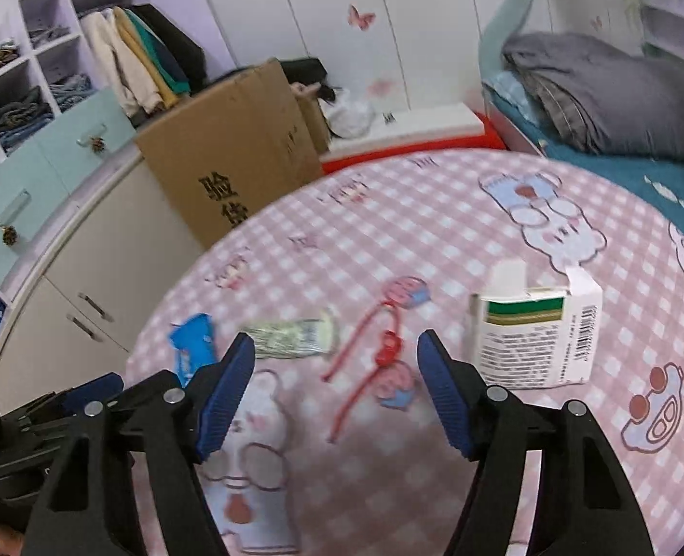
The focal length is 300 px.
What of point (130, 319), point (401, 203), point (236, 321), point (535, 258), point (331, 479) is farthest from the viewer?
point (130, 319)

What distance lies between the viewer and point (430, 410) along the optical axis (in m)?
0.145

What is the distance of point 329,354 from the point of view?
18.7cm

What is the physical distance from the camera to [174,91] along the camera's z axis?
2.607 feet

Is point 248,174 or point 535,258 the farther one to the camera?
point 248,174

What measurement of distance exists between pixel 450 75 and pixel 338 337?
1379 mm

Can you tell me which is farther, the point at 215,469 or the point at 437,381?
the point at 215,469

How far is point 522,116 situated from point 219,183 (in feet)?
3.613

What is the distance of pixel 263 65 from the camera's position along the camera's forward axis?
681mm

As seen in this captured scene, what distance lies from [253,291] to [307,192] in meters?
0.138

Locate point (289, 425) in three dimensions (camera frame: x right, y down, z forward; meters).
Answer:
(-0.031, 0.089, 0.161)

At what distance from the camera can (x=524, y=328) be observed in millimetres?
117

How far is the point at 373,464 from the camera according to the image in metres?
0.134

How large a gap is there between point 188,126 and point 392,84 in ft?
3.074

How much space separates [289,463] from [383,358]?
8.3 centimetres

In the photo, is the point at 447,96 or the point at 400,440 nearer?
the point at 400,440

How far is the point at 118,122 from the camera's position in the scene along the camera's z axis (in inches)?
27.83

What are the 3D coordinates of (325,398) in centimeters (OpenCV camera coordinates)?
(-0.9, 7.2, 16.7)

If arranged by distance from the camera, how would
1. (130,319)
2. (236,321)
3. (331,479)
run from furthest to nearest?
1. (130,319)
2. (236,321)
3. (331,479)

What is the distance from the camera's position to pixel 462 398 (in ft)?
0.255

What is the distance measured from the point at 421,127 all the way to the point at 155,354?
1.165m

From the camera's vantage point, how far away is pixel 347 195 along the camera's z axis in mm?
296

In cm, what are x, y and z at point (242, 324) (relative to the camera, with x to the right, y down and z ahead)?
(-7.8, 3.7, 22.4)
